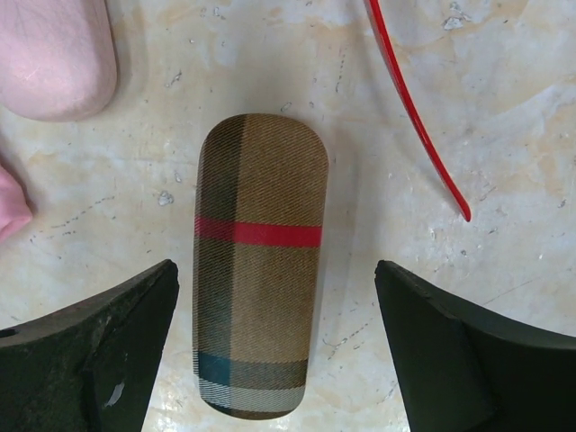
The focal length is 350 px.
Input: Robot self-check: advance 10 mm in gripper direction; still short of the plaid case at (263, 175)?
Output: yep
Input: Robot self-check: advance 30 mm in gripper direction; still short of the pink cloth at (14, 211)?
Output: yep
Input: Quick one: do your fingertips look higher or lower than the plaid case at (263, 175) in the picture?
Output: lower
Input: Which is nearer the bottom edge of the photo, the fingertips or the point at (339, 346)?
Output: the point at (339, 346)
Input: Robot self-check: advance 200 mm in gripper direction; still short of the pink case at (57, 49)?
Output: nope
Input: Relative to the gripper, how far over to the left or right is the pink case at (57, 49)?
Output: 10.2 cm left
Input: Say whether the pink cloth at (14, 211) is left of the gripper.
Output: yep
